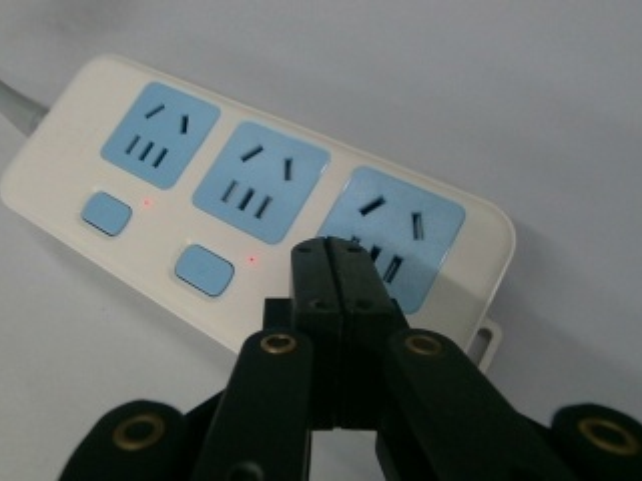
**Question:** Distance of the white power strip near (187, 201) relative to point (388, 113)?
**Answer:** 82 millimetres.

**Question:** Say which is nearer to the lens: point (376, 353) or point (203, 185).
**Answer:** Point (376, 353).

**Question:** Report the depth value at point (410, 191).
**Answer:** 127 millimetres.

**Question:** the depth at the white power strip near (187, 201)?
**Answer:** 134 millimetres.

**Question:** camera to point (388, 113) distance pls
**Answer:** 167 millimetres.

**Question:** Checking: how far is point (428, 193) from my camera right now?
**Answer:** 126 millimetres.

